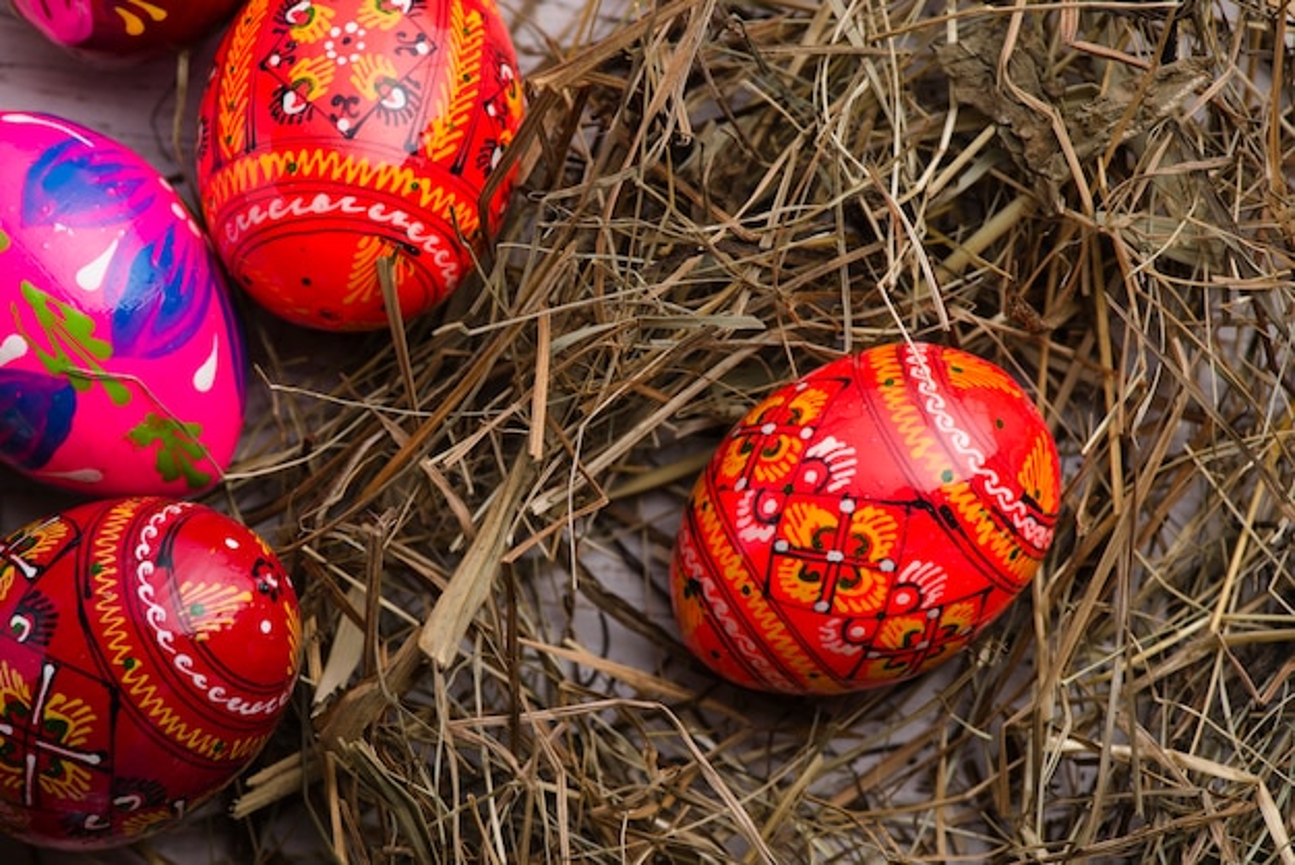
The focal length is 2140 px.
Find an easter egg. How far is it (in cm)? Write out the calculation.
Position in the image: (865, 522)
Endpoints: (687, 642), (1031, 406)
Size in pixels = √((1031 - 687)² + (642 - 406)²) = 417 px
Actual size ≈ 5.8 cm
Depth = focal length × actual size / size in pixels = 2140 × 5.8 / 417 = 29.8 cm
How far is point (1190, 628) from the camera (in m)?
0.327
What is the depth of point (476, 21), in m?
0.306
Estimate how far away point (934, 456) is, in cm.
29.3
